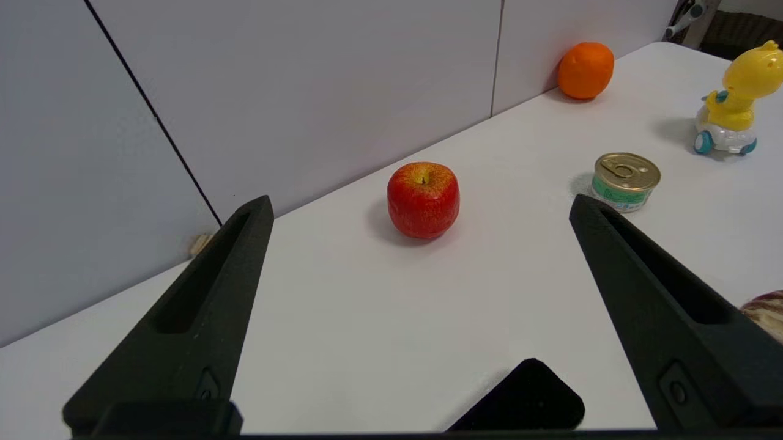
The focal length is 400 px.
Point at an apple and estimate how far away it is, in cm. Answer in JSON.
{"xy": [419, 205], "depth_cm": 39.5}
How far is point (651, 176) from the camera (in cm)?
42.8
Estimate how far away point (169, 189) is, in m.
0.399
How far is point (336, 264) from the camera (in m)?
0.433
